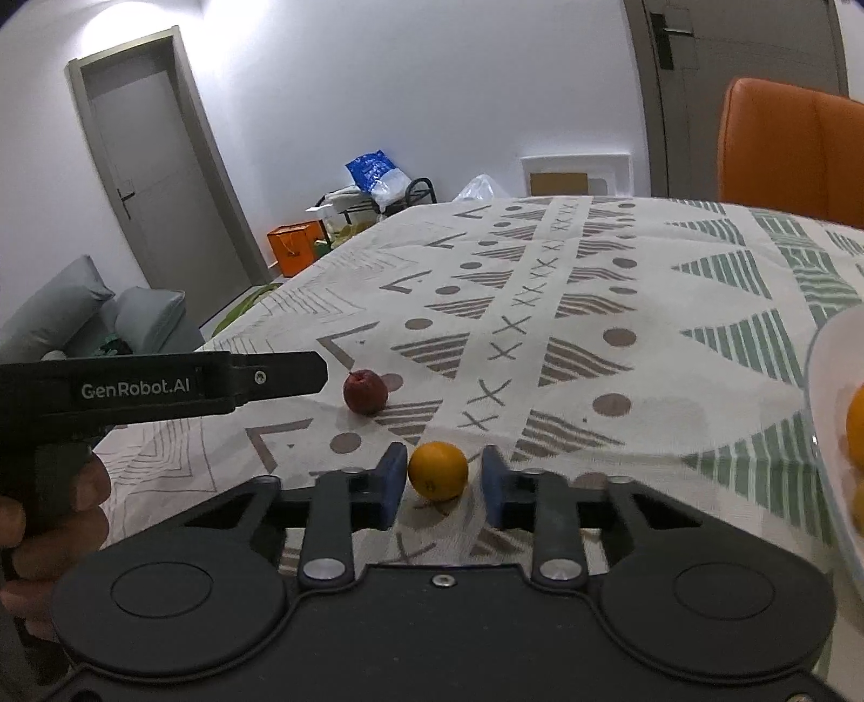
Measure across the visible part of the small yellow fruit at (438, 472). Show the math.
True size ≈ 2.5 cm
Edge pixels: (438, 441), (438, 501)
Size in pixels = 501 − 441 = 60 px
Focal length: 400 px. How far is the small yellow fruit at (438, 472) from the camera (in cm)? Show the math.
Distance = focal length × true size ÷ size in pixels = 400 × 2.5 ÷ 60 = 16.7 cm
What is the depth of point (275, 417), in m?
0.234
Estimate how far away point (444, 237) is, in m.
0.404
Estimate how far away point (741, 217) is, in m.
0.301
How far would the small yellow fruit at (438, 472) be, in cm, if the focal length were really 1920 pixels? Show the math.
Distance = focal length × true size ÷ size in pixels = 1920 × 2.5 ÷ 60 = 80.0 cm
